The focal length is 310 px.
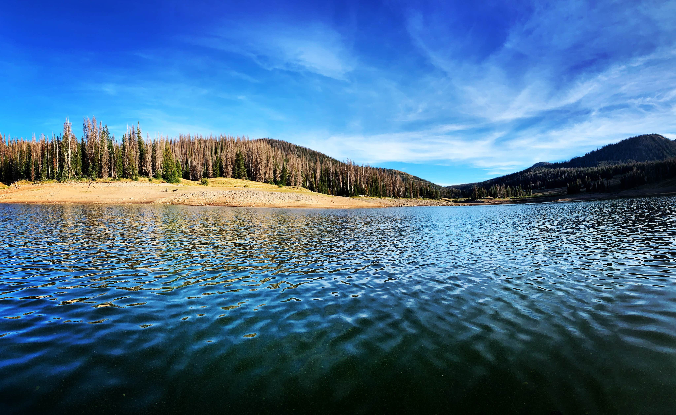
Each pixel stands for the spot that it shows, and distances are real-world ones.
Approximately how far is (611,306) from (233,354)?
34.6ft

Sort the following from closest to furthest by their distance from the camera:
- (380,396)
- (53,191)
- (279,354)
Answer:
(380,396), (279,354), (53,191)

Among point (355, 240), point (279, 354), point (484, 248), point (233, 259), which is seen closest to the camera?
point (279, 354)

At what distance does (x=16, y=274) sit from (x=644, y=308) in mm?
22000

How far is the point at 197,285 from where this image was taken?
38.0 feet

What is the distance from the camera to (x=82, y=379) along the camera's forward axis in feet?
18.5

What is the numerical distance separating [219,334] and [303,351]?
2.27 meters

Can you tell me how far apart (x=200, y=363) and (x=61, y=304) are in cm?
645

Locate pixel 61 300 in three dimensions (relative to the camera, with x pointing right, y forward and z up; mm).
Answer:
(-8660, 9727, -2924)

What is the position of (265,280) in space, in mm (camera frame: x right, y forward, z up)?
(-2931, 12531, -2928)

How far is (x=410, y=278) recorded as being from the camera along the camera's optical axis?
1273 centimetres

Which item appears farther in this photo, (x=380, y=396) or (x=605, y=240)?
(x=605, y=240)

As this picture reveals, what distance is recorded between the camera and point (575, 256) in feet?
54.2

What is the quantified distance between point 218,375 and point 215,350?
99 centimetres

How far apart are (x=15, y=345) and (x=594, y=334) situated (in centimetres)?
1312

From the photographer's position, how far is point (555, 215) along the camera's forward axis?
1946 inches

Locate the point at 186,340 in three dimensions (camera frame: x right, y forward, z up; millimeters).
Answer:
(-3523, 7238, -3090)

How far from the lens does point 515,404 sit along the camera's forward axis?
4996mm

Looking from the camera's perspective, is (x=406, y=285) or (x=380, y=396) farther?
(x=406, y=285)

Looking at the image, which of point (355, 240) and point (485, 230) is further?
point (485, 230)

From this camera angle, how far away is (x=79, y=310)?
8969 mm

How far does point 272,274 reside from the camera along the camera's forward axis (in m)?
13.5

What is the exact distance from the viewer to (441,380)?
223 inches
